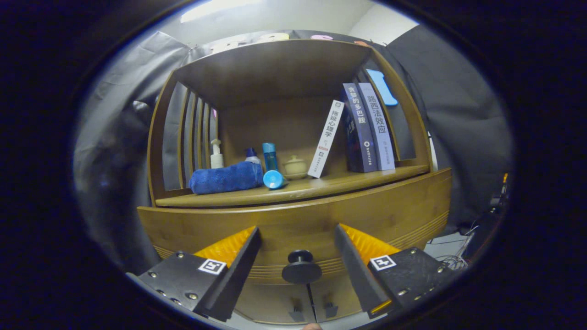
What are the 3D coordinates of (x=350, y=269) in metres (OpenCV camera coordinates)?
(0.041, 0.085, 0.085)

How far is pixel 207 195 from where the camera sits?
24.6 cm

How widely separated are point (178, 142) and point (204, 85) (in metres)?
0.226

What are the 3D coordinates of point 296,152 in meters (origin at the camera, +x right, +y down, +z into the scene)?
(-0.003, -0.079, 0.557)

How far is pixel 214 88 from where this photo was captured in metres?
0.361

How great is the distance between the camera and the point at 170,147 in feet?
1.608

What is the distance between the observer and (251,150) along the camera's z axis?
0.492 meters

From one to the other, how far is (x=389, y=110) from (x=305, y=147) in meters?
0.562

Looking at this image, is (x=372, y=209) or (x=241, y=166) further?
(x=241, y=166)

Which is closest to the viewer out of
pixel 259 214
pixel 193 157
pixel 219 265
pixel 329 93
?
pixel 219 265

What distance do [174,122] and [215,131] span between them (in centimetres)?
28.1

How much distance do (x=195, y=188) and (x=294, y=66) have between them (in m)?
0.450

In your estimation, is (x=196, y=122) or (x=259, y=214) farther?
(x=196, y=122)

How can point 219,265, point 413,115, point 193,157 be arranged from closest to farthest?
point 219,265 → point 413,115 → point 193,157

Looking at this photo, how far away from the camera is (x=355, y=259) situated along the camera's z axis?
0.271 feet

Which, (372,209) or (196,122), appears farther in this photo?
(196,122)

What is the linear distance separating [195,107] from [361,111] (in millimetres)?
480

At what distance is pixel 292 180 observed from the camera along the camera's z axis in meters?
0.444

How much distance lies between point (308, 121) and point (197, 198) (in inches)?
19.66

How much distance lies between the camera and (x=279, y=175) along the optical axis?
235 millimetres

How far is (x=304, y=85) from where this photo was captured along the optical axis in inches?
17.91

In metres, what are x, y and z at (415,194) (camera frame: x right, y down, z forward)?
(0.181, 0.041, 0.173)

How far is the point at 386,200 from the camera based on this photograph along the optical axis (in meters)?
0.168
